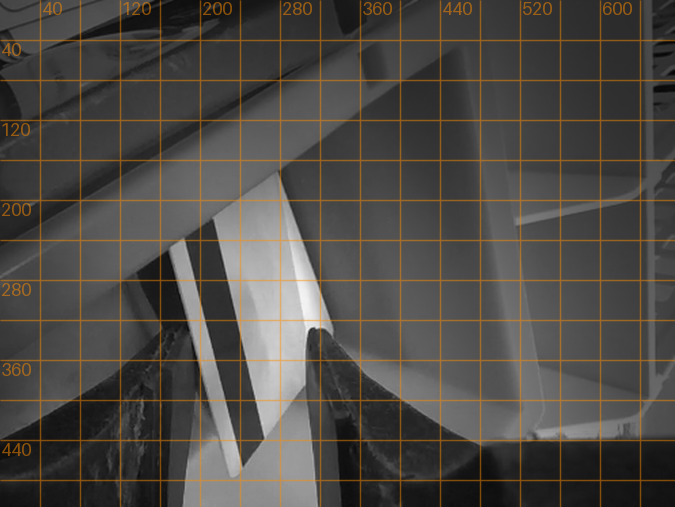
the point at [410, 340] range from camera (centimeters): 18.1
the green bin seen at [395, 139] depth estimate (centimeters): 14.3
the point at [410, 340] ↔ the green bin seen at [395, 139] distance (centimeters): 6.6
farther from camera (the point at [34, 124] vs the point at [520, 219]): point at [520, 219]
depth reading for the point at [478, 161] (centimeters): 13.3
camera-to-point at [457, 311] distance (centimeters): 16.2
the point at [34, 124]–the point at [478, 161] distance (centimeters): 9.4
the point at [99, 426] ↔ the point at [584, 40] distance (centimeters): 15.7
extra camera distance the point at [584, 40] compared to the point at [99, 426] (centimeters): 8.9
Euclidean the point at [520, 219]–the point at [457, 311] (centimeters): 3.5
